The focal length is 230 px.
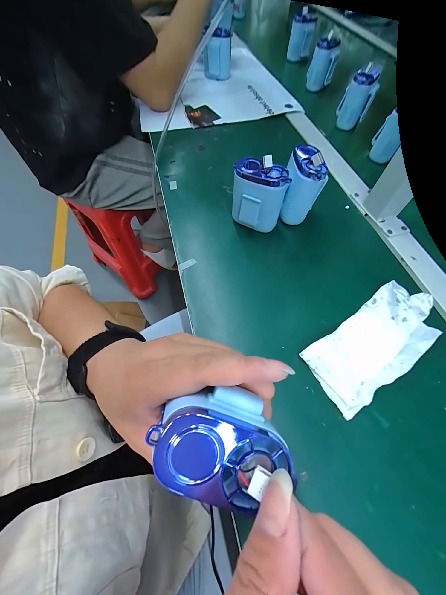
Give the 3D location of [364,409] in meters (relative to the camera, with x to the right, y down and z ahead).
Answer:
(0.139, 0.110, 0.228)

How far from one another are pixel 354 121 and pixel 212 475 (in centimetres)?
63.1

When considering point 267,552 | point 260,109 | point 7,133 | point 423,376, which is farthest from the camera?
point 7,133

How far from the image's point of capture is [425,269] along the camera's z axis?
0.314 metres

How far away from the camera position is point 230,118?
48.1 centimetres

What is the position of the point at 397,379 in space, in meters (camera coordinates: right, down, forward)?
(0.177, 0.083, 0.235)

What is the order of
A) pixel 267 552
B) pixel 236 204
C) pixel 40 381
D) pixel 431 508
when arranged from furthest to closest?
1. pixel 236 204
2. pixel 431 508
3. pixel 40 381
4. pixel 267 552

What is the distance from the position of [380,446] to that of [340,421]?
39mm

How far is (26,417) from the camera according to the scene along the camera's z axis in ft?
0.515

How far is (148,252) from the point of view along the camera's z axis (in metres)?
0.993

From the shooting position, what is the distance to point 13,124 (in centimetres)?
54.1

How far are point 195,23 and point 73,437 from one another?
708mm

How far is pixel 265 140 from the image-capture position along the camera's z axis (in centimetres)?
46.9

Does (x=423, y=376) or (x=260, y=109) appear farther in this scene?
(x=260, y=109)

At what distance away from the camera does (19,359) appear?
17.0cm

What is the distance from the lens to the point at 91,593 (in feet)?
0.448

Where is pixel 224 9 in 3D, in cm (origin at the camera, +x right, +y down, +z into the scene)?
(0.4, -60.2, 48.4)

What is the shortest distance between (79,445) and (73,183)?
0.697 m

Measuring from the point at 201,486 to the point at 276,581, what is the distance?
40 millimetres

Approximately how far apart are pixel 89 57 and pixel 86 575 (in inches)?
23.49

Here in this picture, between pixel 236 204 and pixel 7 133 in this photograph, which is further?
pixel 7 133

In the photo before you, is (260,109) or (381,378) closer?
(381,378)

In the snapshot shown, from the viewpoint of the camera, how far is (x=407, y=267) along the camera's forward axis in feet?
1.047
